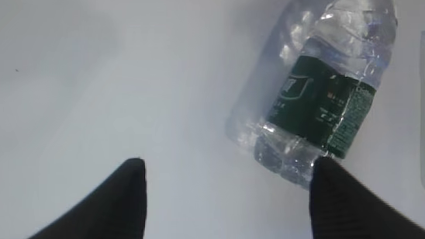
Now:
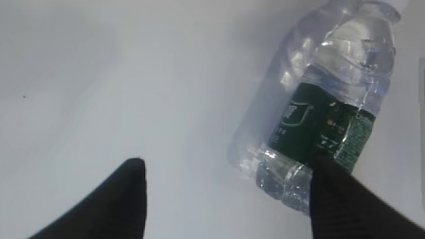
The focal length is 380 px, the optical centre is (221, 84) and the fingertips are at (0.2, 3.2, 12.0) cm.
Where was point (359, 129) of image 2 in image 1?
[359, 102]
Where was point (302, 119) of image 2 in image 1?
[301, 93]
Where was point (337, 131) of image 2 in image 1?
[337, 104]
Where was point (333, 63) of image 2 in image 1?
[333, 35]
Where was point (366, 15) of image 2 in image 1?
out of view
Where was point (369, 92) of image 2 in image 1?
[370, 65]
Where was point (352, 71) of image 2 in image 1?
[353, 43]
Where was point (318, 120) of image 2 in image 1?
[317, 93]
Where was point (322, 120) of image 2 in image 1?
[321, 93]
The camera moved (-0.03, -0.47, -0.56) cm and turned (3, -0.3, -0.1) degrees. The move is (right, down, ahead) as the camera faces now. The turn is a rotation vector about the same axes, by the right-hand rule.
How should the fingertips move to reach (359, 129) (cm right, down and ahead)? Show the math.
Match in image 1: (359, 102)
Lens distortion: small
Corrected for the turn = (359, 102) rotated by (-3, 0.3, 0.1) degrees = (362, 122)
Parallax in y = 122 - 129 = -7 px, too small to triangulate
Estimated depth ≈ 25.8 cm
Right of the camera = (x - centre x) * depth / focal length = (359 - 221) * 25.8 / 380 = 9.4 cm
Down from the camera = (y - centre y) * depth / focal length = (129 - 84) * 25.8 / 380 = 3.1 cm
From the fingertips = (right, down, depth) - fingertips = (9.4, 3.1, 25.8) - (0.2, 3.2, 12.0) = (9.2, -0.1, 13.8) cm
Between the fingers? no
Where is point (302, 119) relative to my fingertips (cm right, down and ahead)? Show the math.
Match in image 1: (301, 93)
Lens distortion: small
Corrected for the turn = (301, 93) rotated by (-3, 0.3, 0.1) degrees = (303, 113)
Parallax in y = 113 - 119 = -6 px, too small to triangulate
Estimated depth ≈ 26.3 cm
Right of the camera = (x - centre x) * depth / focal length = (302 - 221) * 26.3 / 380 = 5.6 cm
Down from the camera = (y - centre y) * depth / focal length = (119 - 84) * 26.3 / 380 = 2.4 cm
From the fingertips = (right, down, depth) - fingertips = (5.6, 2.4, 26.3) - (0.2, 3.2, 12.0) = (5.4, -0.8, 14.3) cm
Between the fingers? no
